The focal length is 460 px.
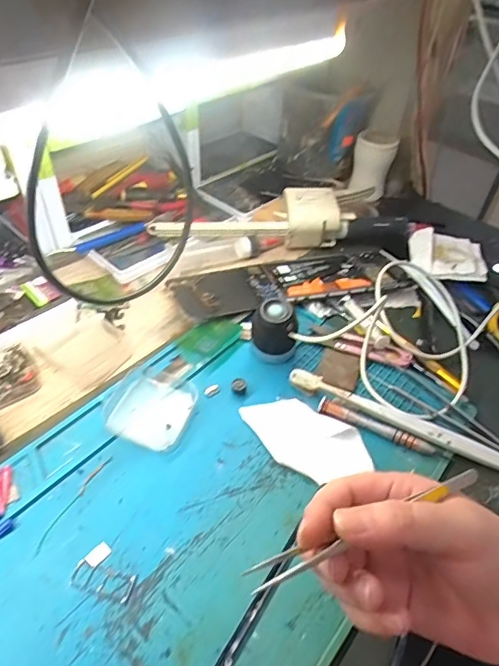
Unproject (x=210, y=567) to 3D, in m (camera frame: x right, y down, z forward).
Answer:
(-0.025, 0.151, 0.298)

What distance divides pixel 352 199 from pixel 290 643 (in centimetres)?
46.5

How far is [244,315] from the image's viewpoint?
0.445 metres

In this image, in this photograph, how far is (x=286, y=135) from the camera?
64.5 cm

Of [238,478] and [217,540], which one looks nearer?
[217,540]

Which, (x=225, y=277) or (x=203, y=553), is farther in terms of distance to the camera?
(x=225, y=277)

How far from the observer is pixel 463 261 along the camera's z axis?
528 mm

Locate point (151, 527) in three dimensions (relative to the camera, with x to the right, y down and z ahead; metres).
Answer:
(-0.066, 0.132, 0.315)

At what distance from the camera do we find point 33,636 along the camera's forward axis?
266mm

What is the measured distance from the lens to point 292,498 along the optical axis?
33.5 cm

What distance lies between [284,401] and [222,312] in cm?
11.5

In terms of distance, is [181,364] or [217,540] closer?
[217,540]

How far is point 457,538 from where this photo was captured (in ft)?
0.685

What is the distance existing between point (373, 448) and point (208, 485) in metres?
0.132

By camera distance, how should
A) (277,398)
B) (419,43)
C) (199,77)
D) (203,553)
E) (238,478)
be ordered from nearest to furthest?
1. (203,553)
2. (238,478)
3. (277,398)
4. (419,43)
5. (199,77)

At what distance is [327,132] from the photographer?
0.617 m

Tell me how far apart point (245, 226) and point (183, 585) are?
383 millimetres

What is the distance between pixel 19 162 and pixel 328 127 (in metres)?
0.379

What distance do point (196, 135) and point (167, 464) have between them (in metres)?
0.425

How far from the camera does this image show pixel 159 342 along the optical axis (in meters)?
0.438

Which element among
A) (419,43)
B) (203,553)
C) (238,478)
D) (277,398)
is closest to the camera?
(203,553)

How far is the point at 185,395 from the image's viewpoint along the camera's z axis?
389 mm

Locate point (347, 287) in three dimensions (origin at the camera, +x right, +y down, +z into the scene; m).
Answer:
(0.102, -0.047, 0.483)
